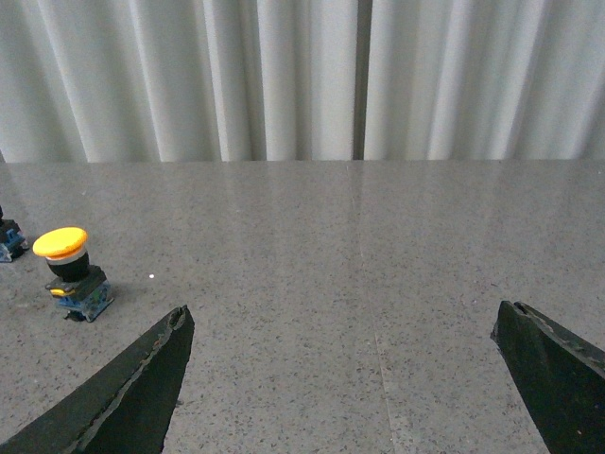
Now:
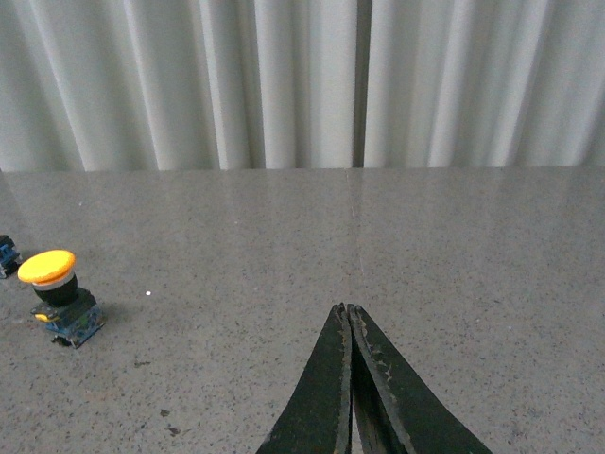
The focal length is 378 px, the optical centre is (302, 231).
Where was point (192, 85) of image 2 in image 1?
[194, 77]
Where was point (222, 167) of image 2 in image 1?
[224, 159]
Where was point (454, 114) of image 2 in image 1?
[453, 107]
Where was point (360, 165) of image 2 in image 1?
[360, 158]
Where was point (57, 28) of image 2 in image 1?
[61, 20]
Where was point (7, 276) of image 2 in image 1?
[12, 260]
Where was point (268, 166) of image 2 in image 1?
[269, 158]
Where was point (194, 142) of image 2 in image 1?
[196, 134]
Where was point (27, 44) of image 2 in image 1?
[32, 36]
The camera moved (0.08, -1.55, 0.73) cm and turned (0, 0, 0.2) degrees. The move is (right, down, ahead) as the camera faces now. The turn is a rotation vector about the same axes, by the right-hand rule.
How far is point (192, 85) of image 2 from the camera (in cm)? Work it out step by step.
In image 1: (194, 77)
Lens distortion: small
With the camera's turn undone = (194, 77) rotated by (0, 0, -0.2) degrees = (193, 77)
Parallax in y = 77 − 85 = -8 px, too small to triangulate
Depth by eye ≈ 66.3 cm
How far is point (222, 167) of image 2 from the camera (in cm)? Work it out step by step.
In image 1: (224, 159)
Lens distortion: small
With the camera's turn undone = (224, 159) rotated by (0, 0, -0.2) degrees = (224, 159)
Parallax in y = 159 − 167 = -8 px, too small to triangulate
Depth by eye ≈ 69.9 cm
